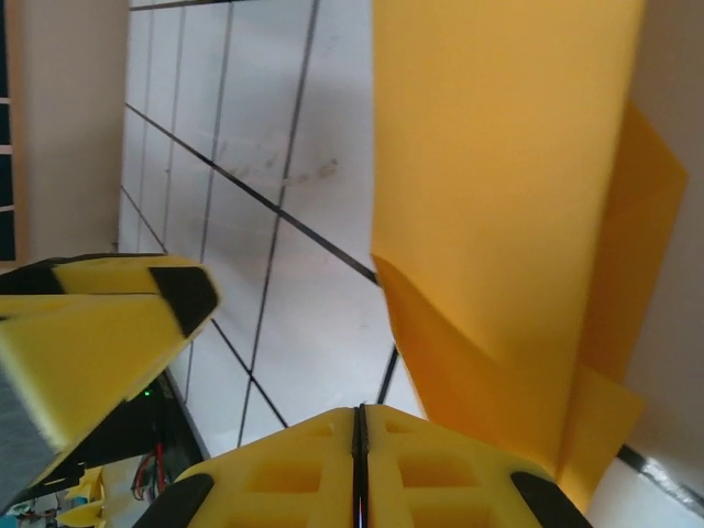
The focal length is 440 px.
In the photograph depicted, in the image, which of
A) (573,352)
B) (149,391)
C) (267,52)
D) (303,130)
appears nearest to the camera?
(573,352)

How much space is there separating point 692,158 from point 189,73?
330mm

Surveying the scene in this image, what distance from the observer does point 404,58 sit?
13.5cm

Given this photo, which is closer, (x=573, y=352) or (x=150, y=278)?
(x=573, y=352)

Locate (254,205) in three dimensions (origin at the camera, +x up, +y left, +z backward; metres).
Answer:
(0.036, 0.054, -0.243)

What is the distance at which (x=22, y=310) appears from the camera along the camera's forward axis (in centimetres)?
10.9

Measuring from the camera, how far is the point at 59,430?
103 mm

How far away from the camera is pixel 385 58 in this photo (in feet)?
0.469

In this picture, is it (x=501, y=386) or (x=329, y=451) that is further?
(x=501, y=386)

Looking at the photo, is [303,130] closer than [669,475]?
No

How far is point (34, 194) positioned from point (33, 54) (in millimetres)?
162

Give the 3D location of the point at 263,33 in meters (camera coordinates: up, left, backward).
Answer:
(0.124, 0.046, -0.227)

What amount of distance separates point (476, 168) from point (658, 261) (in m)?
0.048

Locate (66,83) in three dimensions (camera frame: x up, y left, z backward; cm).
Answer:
(21.9, 33.6, -50.7)

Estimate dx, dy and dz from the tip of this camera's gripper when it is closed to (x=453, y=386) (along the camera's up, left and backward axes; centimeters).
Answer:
(0.0, -2.7, -3.2)

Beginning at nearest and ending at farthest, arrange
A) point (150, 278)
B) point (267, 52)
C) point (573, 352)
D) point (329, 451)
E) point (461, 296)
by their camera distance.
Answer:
point (329, 451)
point (573, 352)
point (461, 296)
point (150, 278)
point (267, 52)

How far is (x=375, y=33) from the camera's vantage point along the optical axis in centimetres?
14.6

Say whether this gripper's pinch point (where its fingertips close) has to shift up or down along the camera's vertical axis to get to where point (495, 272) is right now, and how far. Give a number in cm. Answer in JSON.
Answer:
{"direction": "up", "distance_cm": 3.3}

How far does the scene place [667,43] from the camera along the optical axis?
8.8 centimetres

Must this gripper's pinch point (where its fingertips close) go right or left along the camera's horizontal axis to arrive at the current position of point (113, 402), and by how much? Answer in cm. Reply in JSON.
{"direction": "left", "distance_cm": 6.3}

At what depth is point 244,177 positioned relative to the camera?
0.252 metres

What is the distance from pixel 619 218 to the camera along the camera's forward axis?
0.310ft

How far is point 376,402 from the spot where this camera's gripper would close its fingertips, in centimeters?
7.4

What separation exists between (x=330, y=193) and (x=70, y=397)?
11.8 centimetres

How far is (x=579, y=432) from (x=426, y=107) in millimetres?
96

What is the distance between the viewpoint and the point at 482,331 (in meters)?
0.116

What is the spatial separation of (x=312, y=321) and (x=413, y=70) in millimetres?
114
